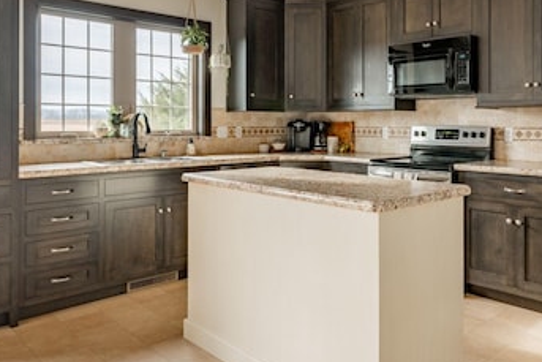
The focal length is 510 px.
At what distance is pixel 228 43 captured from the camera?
487 cm

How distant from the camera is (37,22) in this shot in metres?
3.88

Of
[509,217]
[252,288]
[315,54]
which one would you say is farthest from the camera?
[315,54]

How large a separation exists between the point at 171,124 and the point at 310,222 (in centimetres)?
283

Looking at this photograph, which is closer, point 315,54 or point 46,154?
point 46,154

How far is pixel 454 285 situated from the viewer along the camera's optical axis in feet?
7.38

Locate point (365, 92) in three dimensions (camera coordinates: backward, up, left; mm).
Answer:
(-4556, 811, -871)

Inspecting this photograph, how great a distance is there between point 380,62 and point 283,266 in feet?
8.73

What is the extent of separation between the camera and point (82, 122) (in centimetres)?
423

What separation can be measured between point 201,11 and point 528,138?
10.0 ft

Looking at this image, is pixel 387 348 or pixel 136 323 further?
pixel 136 323

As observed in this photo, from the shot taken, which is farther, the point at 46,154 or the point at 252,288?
the point at 46,154

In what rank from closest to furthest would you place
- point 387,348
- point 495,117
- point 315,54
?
point 387,348
point 495,117
point 315,54

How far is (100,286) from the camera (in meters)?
3.75

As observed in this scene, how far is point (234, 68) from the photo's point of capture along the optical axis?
15.9 ft

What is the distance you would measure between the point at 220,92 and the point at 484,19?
2.49m

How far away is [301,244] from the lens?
2.24 meters

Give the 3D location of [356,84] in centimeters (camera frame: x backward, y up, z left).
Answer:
(-464, 90, -80)

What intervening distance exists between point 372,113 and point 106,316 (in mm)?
2907

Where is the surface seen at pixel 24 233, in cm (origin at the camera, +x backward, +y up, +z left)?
(-340, -30, 149)

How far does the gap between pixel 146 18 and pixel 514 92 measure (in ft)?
9.95

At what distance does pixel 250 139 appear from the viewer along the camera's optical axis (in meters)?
5.18

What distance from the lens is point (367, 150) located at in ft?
16.4
